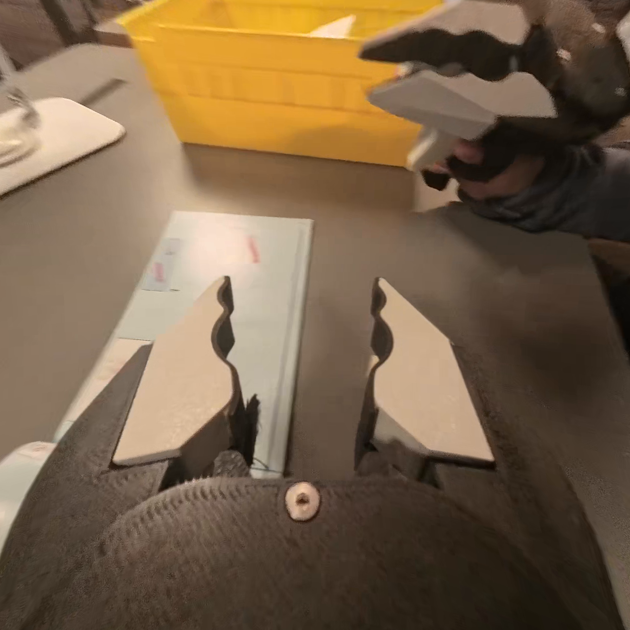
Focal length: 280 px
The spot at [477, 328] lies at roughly 20.2 cm from the camera.
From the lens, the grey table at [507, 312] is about 20.9 cm away.
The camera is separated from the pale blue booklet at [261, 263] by 22.5 cm.
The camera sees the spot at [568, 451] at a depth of 16.3 cm.
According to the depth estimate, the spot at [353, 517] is 4.9 cm from the camera.
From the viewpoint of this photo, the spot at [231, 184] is 27.8 cm away.
